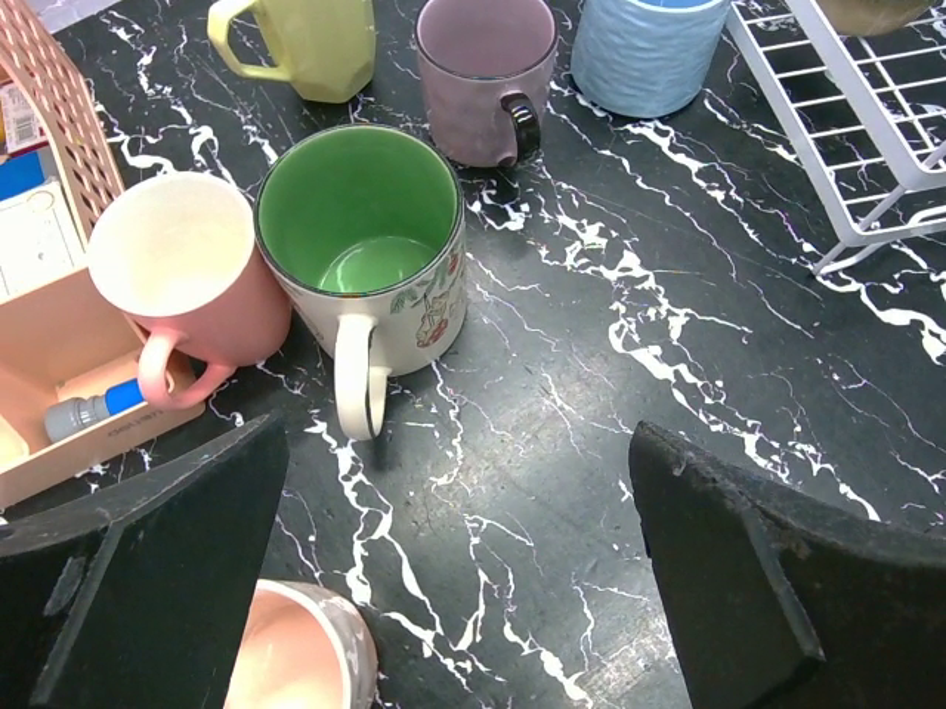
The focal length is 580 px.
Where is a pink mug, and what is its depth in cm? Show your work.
Pixel: (175, 262)
Opposite edges: (144, 183), (230, 375)
Apparent size = √((230 − 144)² + (375 − 183)²) = 210 px
Real size ≈ 11.4 cm
Depth = focal length × real size / apparent size = 580 × 11.4 / 210 = 31.5 cm
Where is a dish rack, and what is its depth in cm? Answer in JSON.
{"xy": [859, 104], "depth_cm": 30.8}
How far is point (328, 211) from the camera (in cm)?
33.9
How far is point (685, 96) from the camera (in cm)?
41.9
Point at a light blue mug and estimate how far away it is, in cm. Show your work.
Pixel: (642, 55)
Opposite edges: (572, 59), (710, 59)
Apparent size = 710 − 572 = 138 px
Real size ≈ 9.6 cm
Depth = focal length × real size / apparent size = 580 × 9.6 / 138 = 40.3 cm
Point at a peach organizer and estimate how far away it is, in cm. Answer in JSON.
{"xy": [70, 346], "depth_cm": 33.6}
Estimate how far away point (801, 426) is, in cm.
34.6
